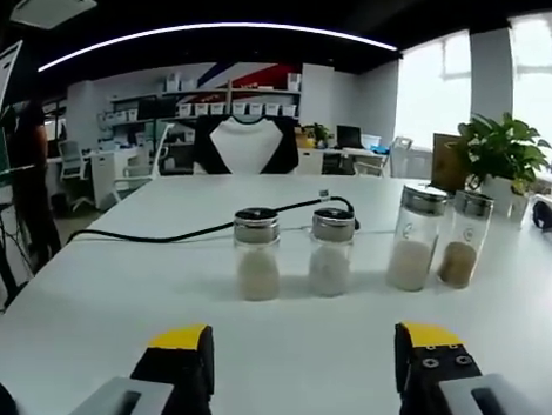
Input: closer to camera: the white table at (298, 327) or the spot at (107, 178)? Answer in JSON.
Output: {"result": "white table at (298, 327)"}
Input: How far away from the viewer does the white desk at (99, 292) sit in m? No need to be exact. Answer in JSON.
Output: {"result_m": 0.2}
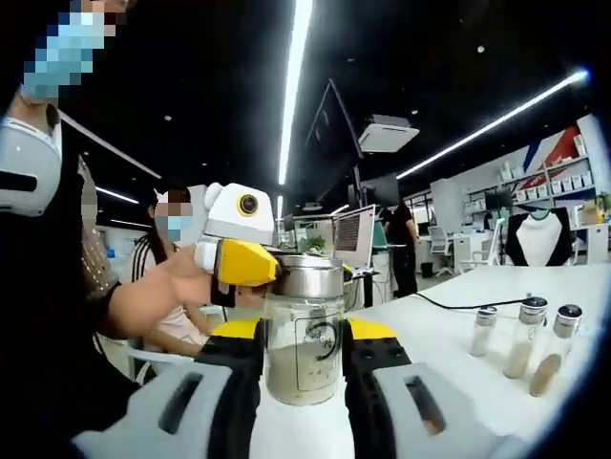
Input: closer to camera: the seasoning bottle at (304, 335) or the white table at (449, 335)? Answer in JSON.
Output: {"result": "seasoning bottle"}
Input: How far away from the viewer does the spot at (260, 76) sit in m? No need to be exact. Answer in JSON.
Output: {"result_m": 1.8}
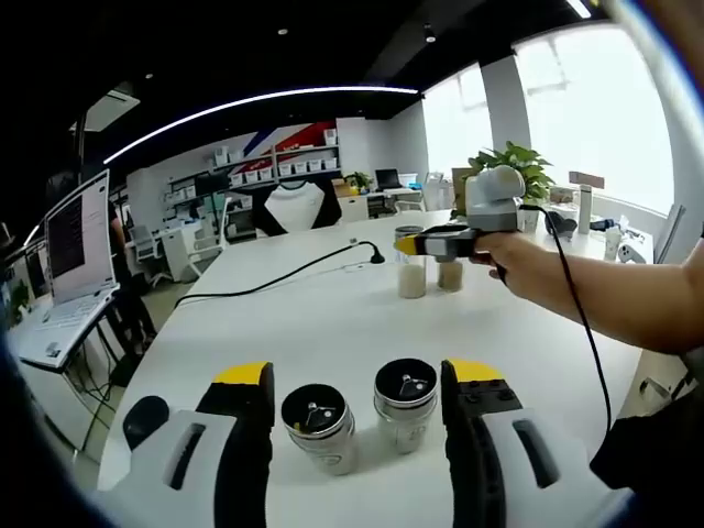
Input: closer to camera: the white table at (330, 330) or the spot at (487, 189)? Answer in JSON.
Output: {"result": "spot at (487, 189)"}
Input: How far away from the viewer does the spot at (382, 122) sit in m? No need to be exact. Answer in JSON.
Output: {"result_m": 4.9}
